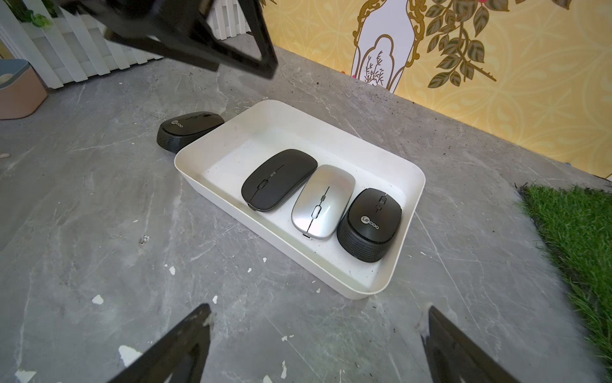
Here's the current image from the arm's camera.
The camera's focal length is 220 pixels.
- How far does the small white scrap located at column 128, row 354 lie from the point of view of this shot? Measure in inches.
- About 6.8 in.
- Tell me the width of the black mouse located at column 281, row 174 in the real world. Measure in inches.
- About 2.3 in.
